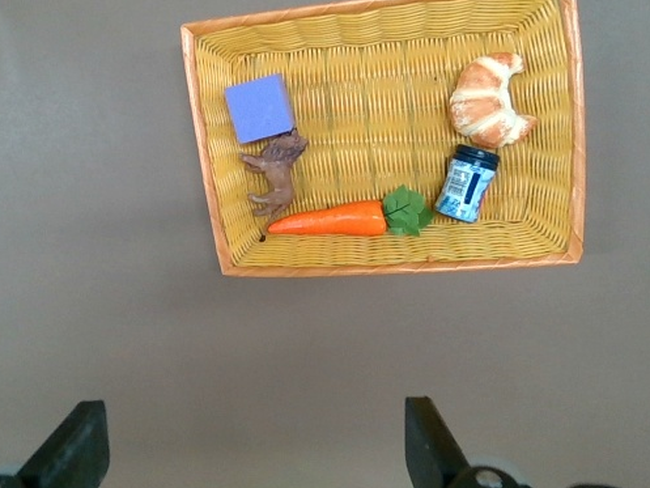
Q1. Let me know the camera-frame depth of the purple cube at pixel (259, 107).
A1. approximately 52.7 centimetres

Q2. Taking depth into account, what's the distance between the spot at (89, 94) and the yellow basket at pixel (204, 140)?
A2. approximately 19.3 centimetres

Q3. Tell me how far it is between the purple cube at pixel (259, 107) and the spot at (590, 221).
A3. approximately 39.3 centimetres

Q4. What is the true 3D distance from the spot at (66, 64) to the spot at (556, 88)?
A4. approximately 56.8 centimetres

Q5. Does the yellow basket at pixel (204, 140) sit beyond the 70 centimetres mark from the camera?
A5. nope

